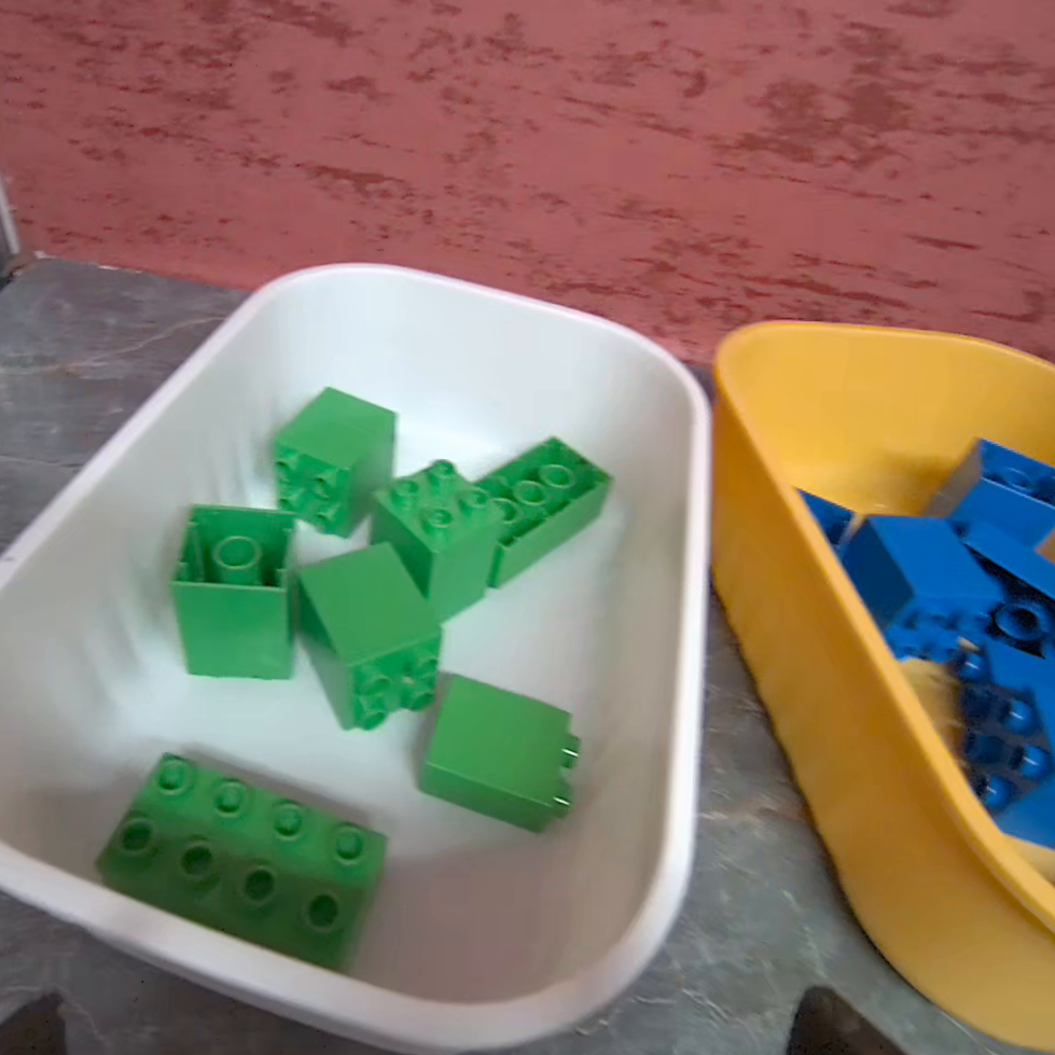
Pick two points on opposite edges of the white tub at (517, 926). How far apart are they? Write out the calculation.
Actual size ≈ 16.4 cm
Opposite edges: (7, 550), (698, 738)
Size in pixels = √((698 - 7)² + (738 - 550)²) = 716 px
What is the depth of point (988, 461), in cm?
28.4
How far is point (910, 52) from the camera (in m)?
0.318
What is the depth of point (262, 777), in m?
0.214
